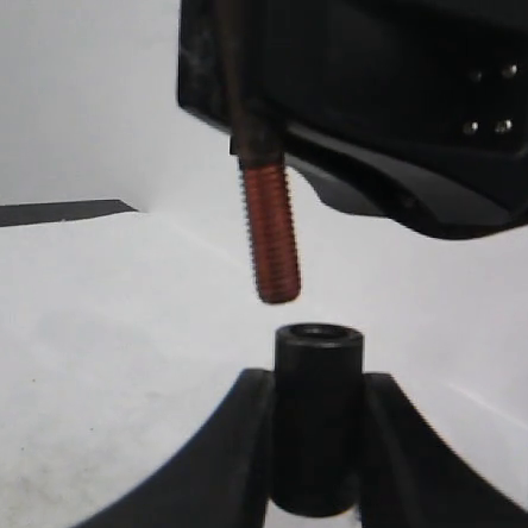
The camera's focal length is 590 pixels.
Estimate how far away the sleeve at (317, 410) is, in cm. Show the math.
Physical span ~ 3.5 cm
Endpoints: (315, 516), (320, 324)
Apparent span = sqrt((320 - 315)**2 + (516 - 324)**2) = 192 px
Depth = focal length * physical span / apparent span = 590 * 3.5 / 192 = 10.8 cm
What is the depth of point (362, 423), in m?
0.107
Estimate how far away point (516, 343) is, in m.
0.693
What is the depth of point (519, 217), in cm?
14.7
